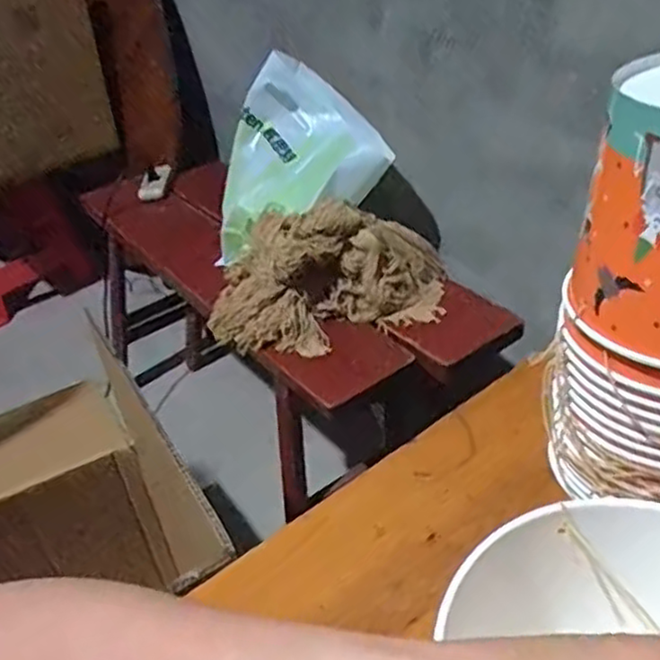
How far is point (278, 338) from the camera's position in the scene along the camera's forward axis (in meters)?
1.036

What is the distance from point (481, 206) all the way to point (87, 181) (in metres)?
1.089

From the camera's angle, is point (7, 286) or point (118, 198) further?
point (7, 286)

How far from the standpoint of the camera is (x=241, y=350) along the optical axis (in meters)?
1.100

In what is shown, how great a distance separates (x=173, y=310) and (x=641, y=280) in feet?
4.814

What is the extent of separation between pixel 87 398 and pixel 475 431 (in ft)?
2.332

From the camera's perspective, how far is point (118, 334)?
5.703 feet

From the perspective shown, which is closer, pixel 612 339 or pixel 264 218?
pixel 612 339

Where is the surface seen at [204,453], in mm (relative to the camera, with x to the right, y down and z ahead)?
(-339, 333, 1889)

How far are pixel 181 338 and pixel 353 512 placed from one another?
1350mm

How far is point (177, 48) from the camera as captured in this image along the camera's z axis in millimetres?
1591

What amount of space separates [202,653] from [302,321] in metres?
0.803

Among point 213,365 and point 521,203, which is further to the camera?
point 213,365

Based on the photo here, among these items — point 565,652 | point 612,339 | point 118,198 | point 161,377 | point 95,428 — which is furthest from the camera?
point 161,377

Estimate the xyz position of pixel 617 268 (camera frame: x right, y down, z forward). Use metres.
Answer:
(0.160, -0.034, 0.378)

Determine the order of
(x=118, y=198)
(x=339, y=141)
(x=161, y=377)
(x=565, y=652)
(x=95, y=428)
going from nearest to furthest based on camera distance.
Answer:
(x=565, y=652) < (x=95, y=428) < (x=339, y=141) < (x=118, y=198) < (x=161, y=377)

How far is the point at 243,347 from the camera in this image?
1.086 m

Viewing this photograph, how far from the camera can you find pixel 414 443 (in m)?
0.558

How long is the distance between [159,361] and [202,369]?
0.110m

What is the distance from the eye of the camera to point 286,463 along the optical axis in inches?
44.67

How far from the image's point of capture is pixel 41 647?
11.14 inches

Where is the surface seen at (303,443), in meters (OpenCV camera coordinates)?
(-0.041, 0.182, 1.114)

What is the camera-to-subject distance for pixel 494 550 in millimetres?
313
